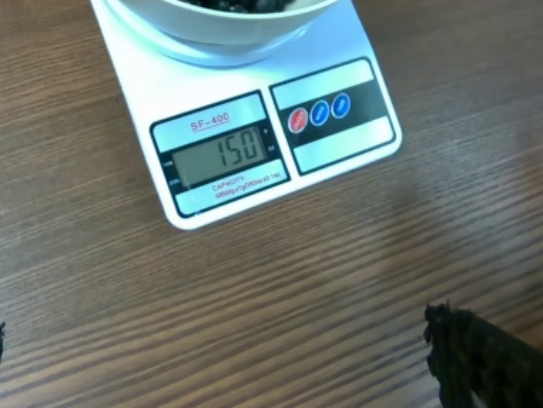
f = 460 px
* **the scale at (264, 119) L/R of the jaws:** right
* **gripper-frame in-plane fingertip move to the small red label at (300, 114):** right: 0.04 meters and down: 0.02 meters
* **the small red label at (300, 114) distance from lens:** 0.27 meters
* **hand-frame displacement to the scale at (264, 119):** right: 0.02 meters, down: 0.02 meters and forward: 0.18 meters
